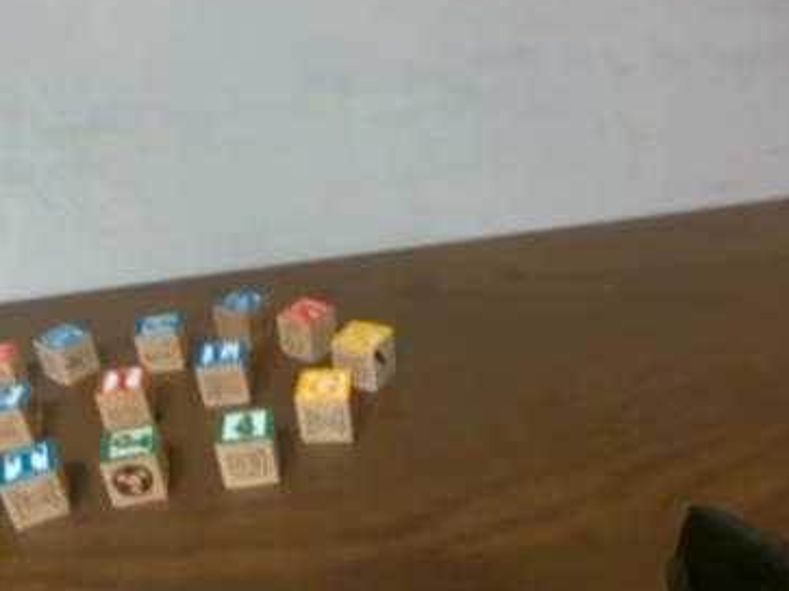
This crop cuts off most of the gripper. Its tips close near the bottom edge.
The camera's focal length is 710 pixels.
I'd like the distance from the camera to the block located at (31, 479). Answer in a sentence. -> The picture puts the block located at (31, 479) at a depth of 361 mm.
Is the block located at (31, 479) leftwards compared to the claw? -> Yes
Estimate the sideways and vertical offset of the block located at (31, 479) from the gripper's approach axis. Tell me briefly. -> Move 140 mm to the left and 151 mm down.
